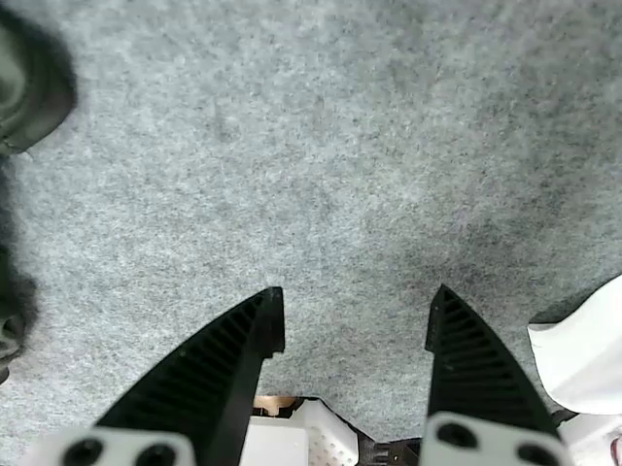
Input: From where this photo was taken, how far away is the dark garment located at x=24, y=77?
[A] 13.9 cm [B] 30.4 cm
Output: [A] 13.9 cm
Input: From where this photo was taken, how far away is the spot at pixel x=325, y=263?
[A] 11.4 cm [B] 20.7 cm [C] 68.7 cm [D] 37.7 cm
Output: [B] 20.7 cm
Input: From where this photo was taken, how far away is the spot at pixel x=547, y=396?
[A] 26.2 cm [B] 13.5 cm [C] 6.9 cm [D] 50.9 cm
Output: [A] 26.2 cm
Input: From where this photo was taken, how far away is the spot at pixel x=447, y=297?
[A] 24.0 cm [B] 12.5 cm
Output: [B] 12.5 cm
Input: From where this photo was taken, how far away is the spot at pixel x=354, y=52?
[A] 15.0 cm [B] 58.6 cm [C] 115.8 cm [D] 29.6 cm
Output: [A] 15.0 cm
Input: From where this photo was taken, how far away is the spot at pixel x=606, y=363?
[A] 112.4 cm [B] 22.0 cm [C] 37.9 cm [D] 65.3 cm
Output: [B] 22.0 cm
